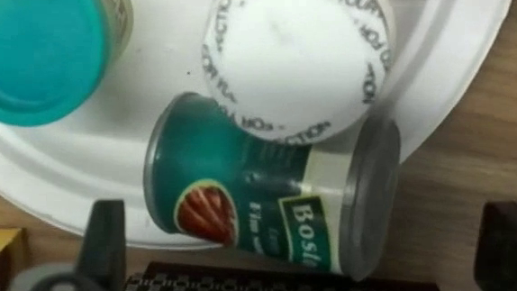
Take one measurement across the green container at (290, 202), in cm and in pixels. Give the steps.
True span ≈ 6.9 cm
Edge pixels: (147, 155), (391, 203)
Apparent span = √((391 − 147)² + (203 − 155)²) = 249 px
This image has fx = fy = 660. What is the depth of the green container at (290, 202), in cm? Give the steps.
Depth = focal length × true span / apparent span = 660 × 6.9 / 249 = 18.3 cm
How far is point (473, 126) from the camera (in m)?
0.219
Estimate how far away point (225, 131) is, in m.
0.182
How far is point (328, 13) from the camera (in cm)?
13.5
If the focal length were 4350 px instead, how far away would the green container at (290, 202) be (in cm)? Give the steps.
Depth = focal length × true span / apparent span = 4350 × 6.9 / 249 = 120.5 cm
